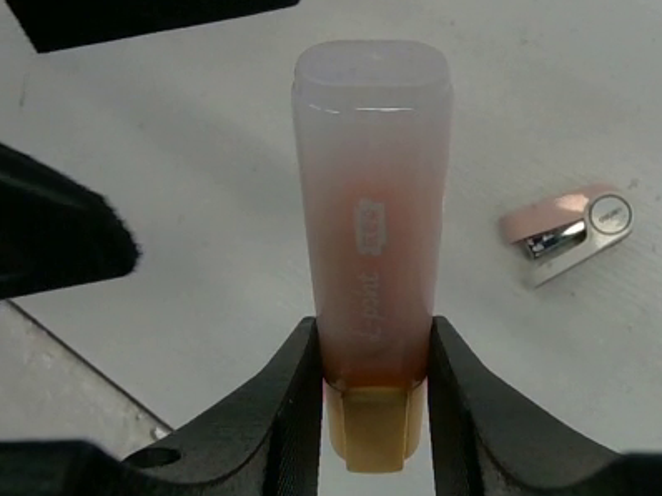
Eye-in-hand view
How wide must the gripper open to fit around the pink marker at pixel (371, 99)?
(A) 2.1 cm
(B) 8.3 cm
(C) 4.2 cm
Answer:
A
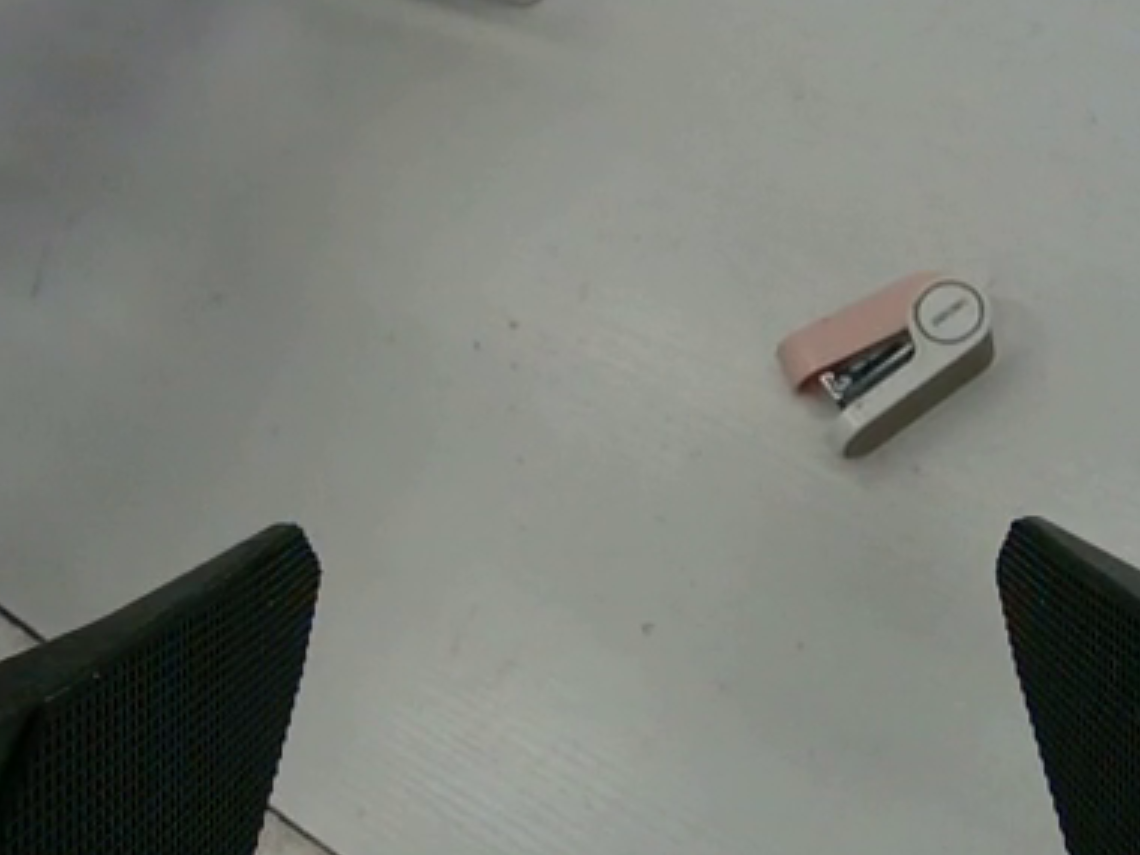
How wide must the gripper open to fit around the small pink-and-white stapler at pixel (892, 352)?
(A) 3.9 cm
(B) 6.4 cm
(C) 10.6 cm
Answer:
A
